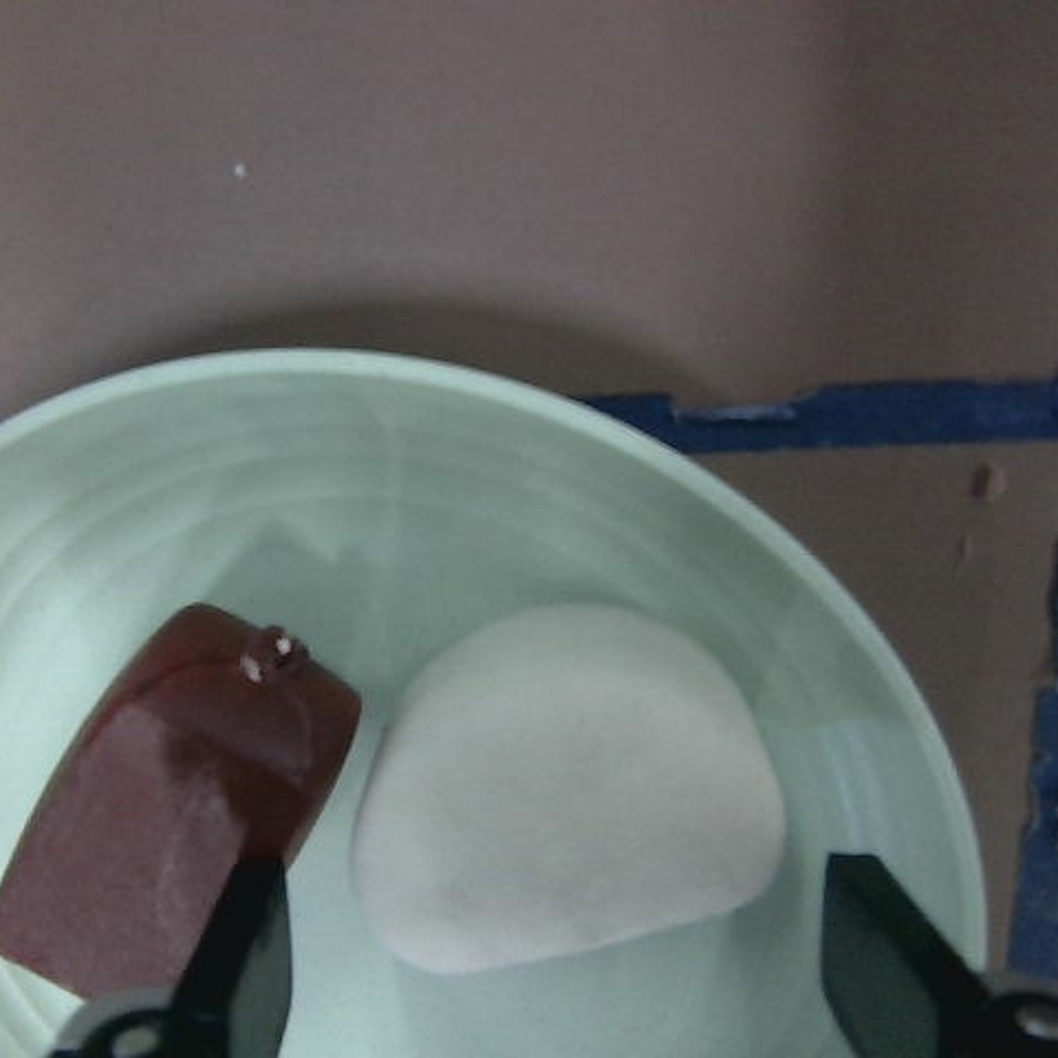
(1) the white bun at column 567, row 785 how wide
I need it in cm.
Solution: 6.9
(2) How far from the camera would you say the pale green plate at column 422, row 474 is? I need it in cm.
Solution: 16.0
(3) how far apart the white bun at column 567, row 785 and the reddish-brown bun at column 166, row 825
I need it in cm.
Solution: 6.2
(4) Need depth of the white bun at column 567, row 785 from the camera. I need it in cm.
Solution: 16.6
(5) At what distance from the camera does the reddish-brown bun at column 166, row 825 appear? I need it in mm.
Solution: 144
